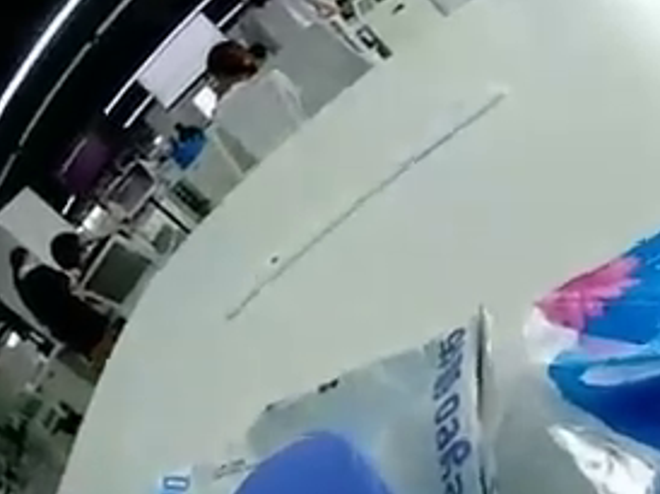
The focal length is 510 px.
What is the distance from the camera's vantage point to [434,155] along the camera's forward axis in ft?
1.187

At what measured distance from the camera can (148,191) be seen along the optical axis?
358.9cm

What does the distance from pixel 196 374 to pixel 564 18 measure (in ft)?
1.534

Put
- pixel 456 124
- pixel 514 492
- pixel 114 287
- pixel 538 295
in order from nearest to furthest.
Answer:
pixel 514 492 → pixel 538 295 → pixel 456 124 → pixel 114 287

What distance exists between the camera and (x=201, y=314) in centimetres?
53.5

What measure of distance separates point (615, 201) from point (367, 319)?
0.137 metres

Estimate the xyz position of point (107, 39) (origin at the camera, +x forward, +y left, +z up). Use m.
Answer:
(4.914, 2.511, 2.377)

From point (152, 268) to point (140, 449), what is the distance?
2.593m

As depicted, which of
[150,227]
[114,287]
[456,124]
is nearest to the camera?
[456,124]

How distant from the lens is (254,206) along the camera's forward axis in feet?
2.355

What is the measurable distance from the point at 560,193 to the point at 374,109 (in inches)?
17.03

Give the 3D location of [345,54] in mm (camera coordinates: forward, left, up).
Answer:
(1504, -24, 601)

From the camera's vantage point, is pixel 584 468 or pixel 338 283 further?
pixel 338 283

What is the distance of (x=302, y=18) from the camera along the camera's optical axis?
2501 mm

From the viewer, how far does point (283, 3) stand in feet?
7.951

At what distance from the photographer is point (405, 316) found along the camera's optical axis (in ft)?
0.779

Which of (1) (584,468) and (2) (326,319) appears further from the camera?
(2) (326,319)

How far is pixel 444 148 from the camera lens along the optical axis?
0.361 meters

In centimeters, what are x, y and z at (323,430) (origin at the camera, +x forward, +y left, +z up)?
(19.9, 0.4, -7.4)

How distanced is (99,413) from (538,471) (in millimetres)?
678

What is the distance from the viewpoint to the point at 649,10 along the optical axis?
0.314 m

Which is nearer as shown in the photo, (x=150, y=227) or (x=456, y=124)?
(x=456, y=124)

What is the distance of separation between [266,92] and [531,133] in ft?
4.464
